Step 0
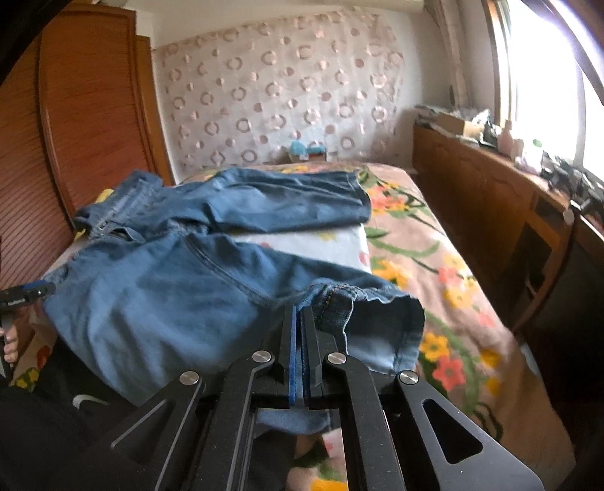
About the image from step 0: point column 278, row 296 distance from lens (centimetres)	23
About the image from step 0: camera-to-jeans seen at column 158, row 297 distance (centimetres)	24
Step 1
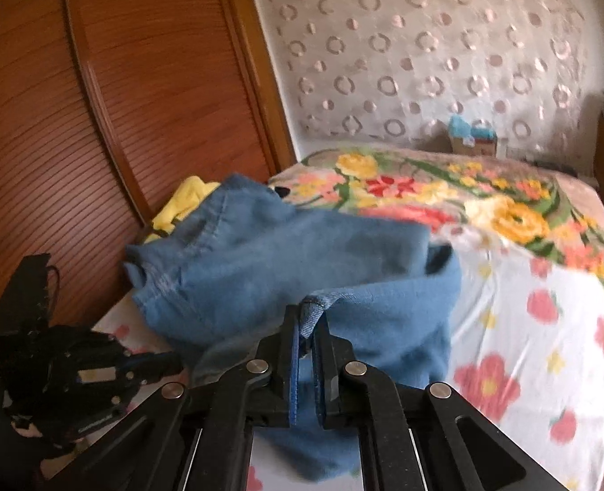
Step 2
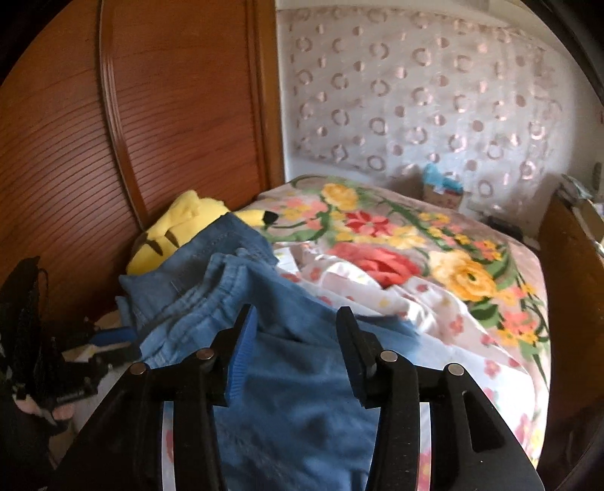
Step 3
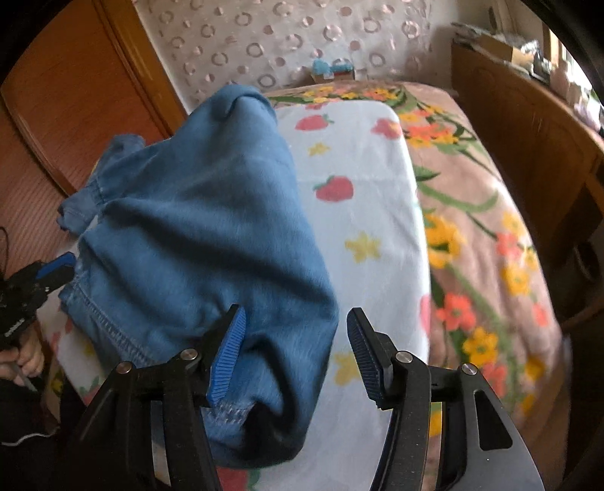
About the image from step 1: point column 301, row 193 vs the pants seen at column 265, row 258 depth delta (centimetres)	74
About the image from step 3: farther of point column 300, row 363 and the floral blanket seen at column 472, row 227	floral blanket seen at column 472, row 227
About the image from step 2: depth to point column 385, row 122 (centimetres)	150
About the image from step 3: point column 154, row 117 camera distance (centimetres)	101
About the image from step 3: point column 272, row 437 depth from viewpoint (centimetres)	9
